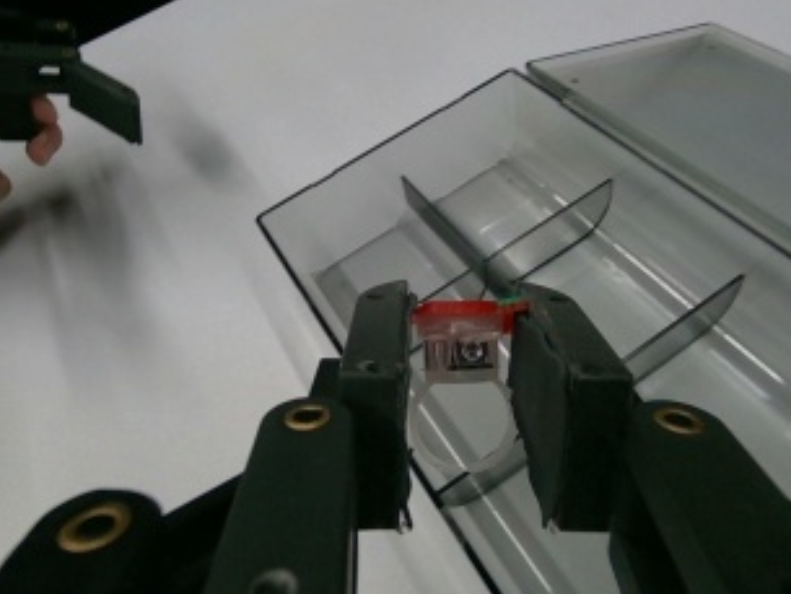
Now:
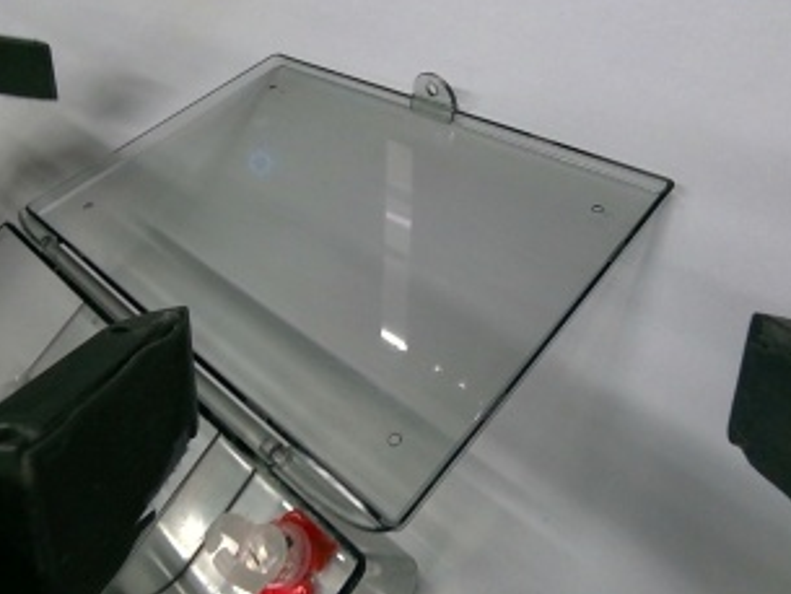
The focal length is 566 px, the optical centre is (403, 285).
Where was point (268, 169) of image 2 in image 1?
[705, 108]
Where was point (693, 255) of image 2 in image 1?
out of view
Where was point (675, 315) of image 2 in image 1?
out of view
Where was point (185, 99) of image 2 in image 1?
[605, 32]
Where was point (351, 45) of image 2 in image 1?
out of view
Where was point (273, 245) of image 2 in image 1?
[715, 166]
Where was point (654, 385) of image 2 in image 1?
out of view
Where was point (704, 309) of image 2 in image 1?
out of view
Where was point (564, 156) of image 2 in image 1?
out of view
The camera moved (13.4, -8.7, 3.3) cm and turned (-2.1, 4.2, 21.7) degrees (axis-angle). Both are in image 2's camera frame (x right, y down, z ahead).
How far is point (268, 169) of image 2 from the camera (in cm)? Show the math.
Match in image 1: (705, 108)
Lens distortion: small
With the camera's turn undone = (705, 108) rotated by (2.1, -4.2, -21.7) degrees = (571, 1)
Parallax in x = 571 − 268 = 303 px
Pixels from centre = 571 − 403 = 168 px
Depth = (focal length × move right − pixels from centre × move ahead) ÷ parallax = (566 × 13.4 − 168 × 3.3) ÷ 303 = (7584.4 − 554.4) ÷ 303 = 7030 ÷ 303 = 23.2 cm
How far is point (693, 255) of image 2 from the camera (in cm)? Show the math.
Match in image 1: out of view, so can't triangulate
Depth by eye ≈ 15.4 cm
